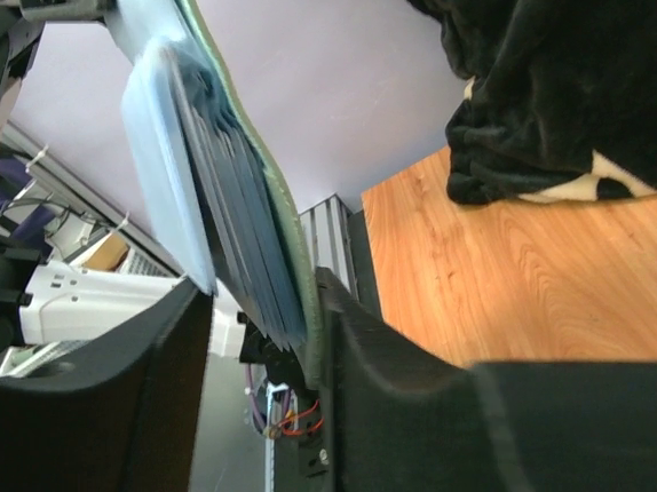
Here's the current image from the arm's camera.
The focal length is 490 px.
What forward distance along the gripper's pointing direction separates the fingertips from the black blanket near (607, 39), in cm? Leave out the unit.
28

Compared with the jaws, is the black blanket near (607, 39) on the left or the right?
right

